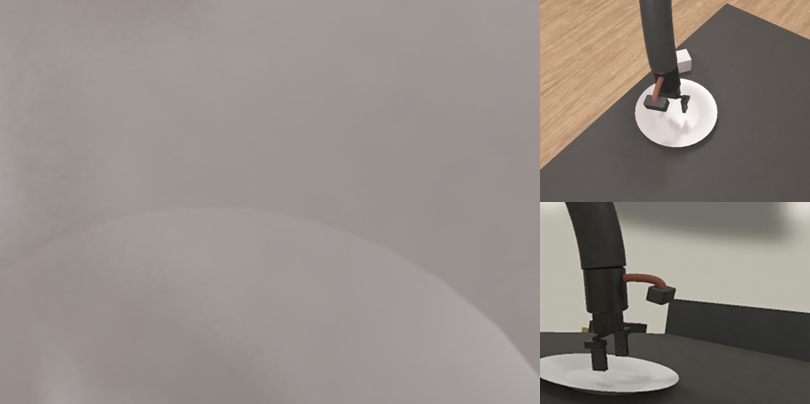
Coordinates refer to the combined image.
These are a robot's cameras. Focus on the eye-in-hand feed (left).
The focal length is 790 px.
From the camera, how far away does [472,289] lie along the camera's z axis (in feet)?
0.47

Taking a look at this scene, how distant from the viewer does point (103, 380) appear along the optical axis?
150 millimetres

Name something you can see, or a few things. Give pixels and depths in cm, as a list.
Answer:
- plate (225, 336): 14.8 cm

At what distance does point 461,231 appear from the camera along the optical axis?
0.14 meters

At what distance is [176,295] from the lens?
0.15 metres

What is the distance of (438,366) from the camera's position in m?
0.15

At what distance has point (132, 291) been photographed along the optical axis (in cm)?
14.8

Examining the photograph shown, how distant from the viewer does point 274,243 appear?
0.15m

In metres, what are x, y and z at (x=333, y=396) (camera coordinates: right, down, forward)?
(0.012, 0.037, 0.148)

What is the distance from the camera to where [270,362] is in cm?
14.8
